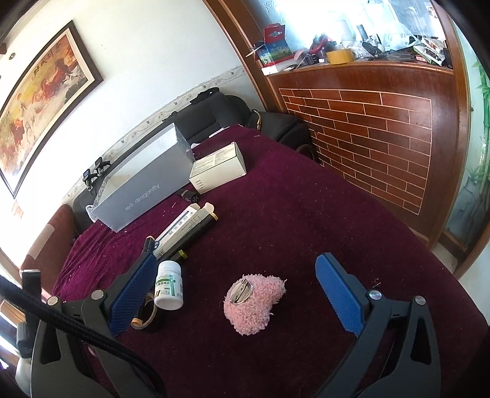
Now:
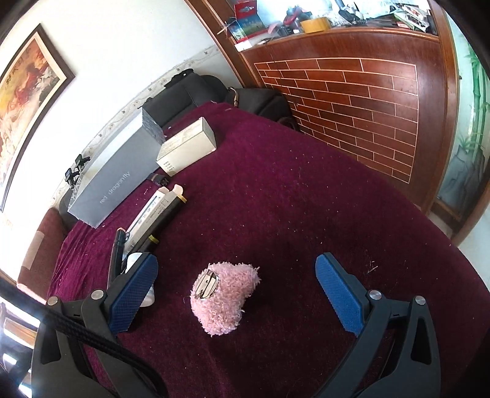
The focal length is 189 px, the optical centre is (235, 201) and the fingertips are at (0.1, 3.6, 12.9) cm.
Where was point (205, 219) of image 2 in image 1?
[236, 237]
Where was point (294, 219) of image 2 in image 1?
[315, 243]
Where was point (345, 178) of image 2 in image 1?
[361, 211]
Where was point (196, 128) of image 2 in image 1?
[230, 152]
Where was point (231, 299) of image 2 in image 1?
[263, 304]
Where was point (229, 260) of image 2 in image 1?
[260, 273]
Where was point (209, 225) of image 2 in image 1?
[239, 243]
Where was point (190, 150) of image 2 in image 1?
[221, 172]
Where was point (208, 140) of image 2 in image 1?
[240, 165]
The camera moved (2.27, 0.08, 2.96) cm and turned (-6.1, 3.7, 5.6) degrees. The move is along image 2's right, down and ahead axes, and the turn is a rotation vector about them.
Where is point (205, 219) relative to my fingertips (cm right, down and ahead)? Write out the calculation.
Match in image 1: (236, 237)
Lens distortion: small
Without the rotation = (236, 237) rotated by (6.1, -3.7, -5.6) degrees = (226, 217)
Disparity in x = 226 - 205 = 21 px
Pixels from centre = 226 - 235 = -9 px
Depth = (focal length * move right - pixels from centre * move ahead) / disparity = (189 * 2.27 - (-9) * 2.96) / 21 = (429.03 - (-26.64)) / 21 = 455.67 / 21 = 21.7 cm
Right of the camera = (x - centre x) * depth / focal length = (205 - 235) * 21.7 / 189 = -3.4 cm
Down from the camera = (y - centre y) * depth / focal length = (219 - 201) * 21.7 / 189 = 2.1 cm
Offset = (right, down, depth) - fingertips = (-3.4, 2.1, 21.7) - (0.1, 3.6, 12.9) = (-3.5, -1.5, 8.8) cm
Between the fingers? no
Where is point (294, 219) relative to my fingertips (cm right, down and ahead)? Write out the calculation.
Match in image 1: (315, 243)
Lens distortion: small
Without the rotation = (315, 243) rotated by (6.1, -3.7, -5.6) degrees = (302, 214)
Disparity in x = 302 - 294 = 8 px, too small to triangulate
Depth ~ 15.5 cm
Right of the camera ~ 5.0 cm
Down from the camera ~ 1.5 cm
Offset = (right, down, depth) - fingertips = (5.0, 1.5, 15.5) - (0.1, 3.6, 12.9) = (4.9, -2.1, 2.6) cm
Between the fingers? no
